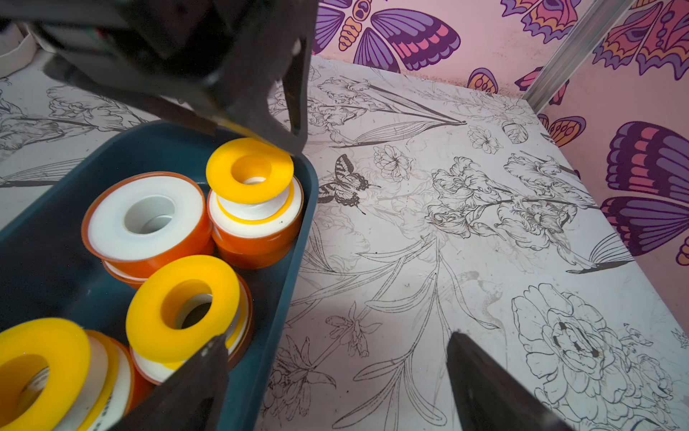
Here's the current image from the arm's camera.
> is the orange roll at pixel (258, 242) on the gripper's right side
Options: No | Yes
No
> What's the remaining forward stroke to the orange roll at pixel (258, 242)?
Options: 16.9 cm | 8.6 cm | 4.4 cm
8.6 cm
